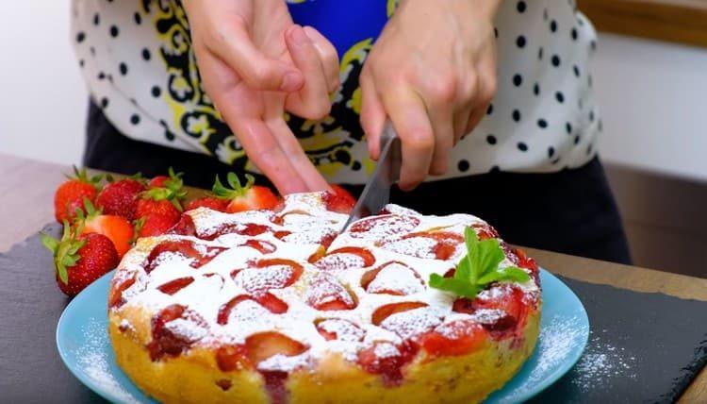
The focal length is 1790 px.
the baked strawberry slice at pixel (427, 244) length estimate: 0.048 meters
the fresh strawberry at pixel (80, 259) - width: 0.036 meters
